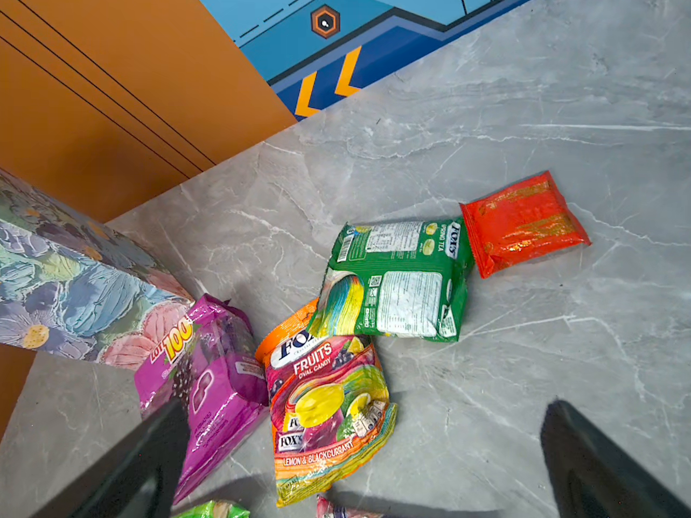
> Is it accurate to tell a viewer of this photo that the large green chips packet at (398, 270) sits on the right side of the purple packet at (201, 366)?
yes
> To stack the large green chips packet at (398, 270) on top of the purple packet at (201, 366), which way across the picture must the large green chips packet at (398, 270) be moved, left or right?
left
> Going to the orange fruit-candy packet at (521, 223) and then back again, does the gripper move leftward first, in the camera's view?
no
